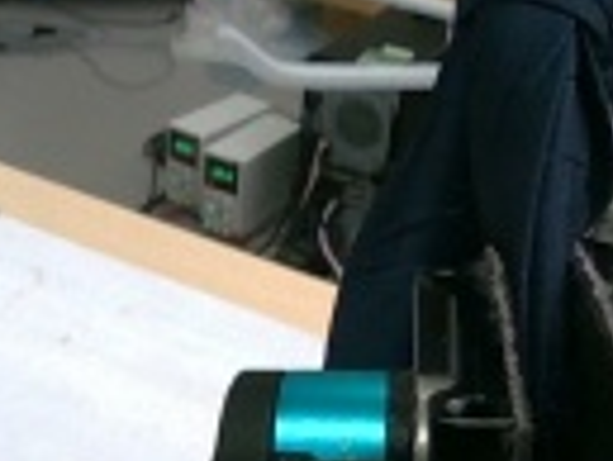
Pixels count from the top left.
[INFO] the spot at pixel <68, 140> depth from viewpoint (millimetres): 2071
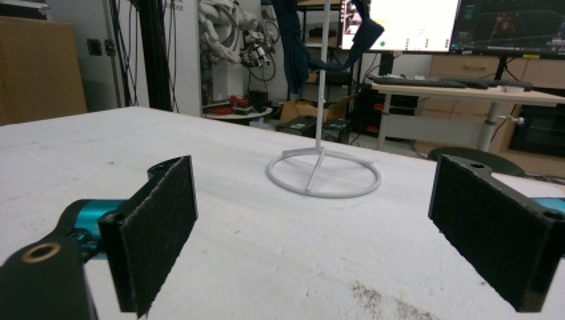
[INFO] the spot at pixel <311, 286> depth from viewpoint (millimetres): 185
